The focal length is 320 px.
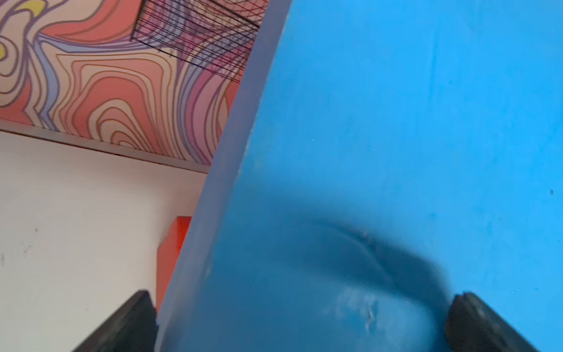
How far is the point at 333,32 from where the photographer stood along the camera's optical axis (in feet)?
0.329

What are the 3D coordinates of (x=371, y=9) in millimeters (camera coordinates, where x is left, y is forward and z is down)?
(-32, 106, -55)

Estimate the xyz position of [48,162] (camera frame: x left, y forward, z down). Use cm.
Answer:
(41.6, 60.7, -2.7)

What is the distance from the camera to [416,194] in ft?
0.328

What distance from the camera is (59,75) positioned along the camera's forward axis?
1.873 feet

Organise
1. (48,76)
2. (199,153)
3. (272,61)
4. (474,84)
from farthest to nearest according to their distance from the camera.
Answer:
(199,153) > (48,76) > (474,84) > (272,61)

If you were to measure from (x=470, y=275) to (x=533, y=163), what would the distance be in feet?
0.168

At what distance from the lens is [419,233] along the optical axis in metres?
0.098

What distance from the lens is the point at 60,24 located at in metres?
0.502

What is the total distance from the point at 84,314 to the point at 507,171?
1.931 ft

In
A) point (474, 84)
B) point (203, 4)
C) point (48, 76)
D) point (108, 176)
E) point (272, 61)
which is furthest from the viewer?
point (108, 176)

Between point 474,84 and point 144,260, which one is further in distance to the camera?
point 144,260

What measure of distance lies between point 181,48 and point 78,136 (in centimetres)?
28.9

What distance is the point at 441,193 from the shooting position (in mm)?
102

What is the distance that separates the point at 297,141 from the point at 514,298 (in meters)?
0.084

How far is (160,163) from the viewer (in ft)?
2.421

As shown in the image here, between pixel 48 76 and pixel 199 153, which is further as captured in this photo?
pixel 199 153

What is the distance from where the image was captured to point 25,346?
0.482 m

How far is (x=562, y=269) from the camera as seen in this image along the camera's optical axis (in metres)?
0.114

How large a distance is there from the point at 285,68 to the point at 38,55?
2.033 ft

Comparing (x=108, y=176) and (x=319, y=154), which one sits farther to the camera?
(x=108, y=176)

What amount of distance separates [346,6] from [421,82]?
36 millimetres

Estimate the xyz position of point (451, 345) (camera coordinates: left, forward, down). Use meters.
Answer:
(-0.051, 0.101, 0.046)
